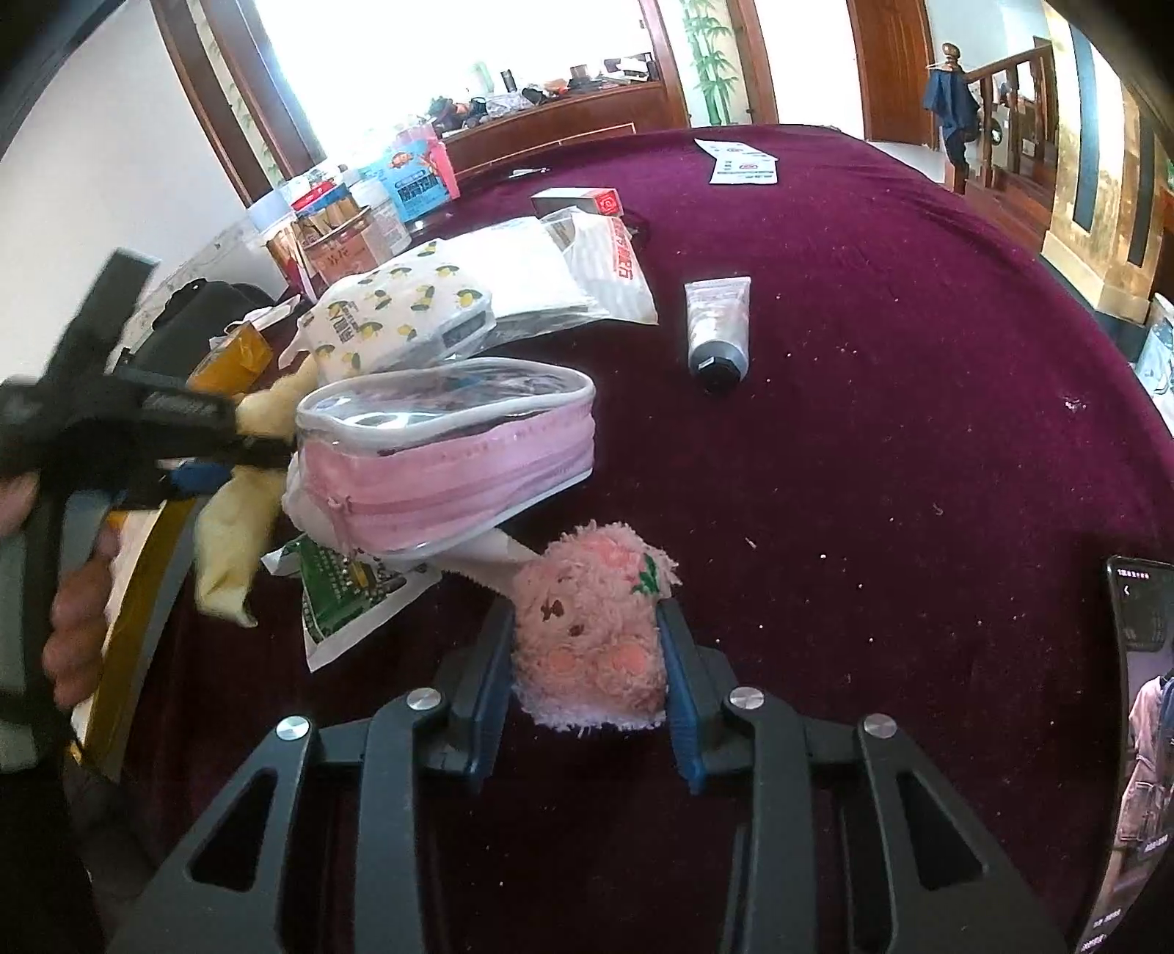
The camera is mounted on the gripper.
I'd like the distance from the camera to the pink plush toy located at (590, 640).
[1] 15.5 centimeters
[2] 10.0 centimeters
[2] 10.0 centimeters
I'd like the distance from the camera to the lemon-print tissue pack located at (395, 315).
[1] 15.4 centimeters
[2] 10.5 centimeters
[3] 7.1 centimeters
[1] 15.4 centimeters
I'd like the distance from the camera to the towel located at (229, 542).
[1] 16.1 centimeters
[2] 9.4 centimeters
[1] 16.1 centimeters
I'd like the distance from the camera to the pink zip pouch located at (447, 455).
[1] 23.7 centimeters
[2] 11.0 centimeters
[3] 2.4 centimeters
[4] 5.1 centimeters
[2] 11.0 centimeters
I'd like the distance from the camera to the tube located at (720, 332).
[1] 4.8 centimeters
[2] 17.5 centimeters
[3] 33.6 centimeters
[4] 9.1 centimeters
[2] 17.5 centimeters
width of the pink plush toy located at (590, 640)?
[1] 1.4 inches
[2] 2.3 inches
[1] 1.4 inches
